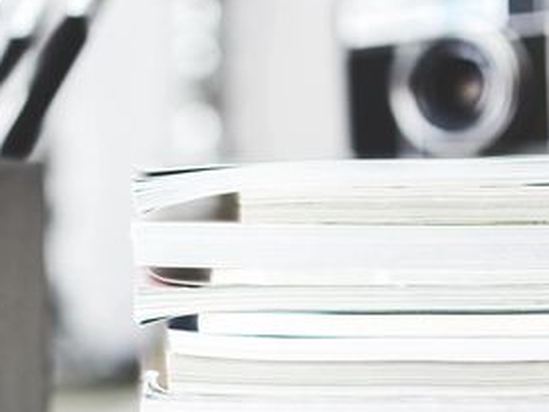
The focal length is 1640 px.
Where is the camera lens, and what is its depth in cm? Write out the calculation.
Position in the image: (456, 90)
Edges: (401, 131), (518, 46)
Size in the image = sqrt((518 - 401)**2 + (131 - 46)**2) = 145 px
Physical size ~ 5.4 cm
Depth = focal length * physical size / size in the image = 1640 * 5.4 / 145 = 61.1 cm
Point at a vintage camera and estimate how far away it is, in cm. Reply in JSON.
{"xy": [502, 58], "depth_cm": 59.2}
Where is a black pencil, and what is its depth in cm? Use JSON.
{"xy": [56, 64], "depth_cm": 47.2}
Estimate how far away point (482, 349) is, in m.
0.42
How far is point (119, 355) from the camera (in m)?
0.63
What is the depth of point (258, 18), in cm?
75.9
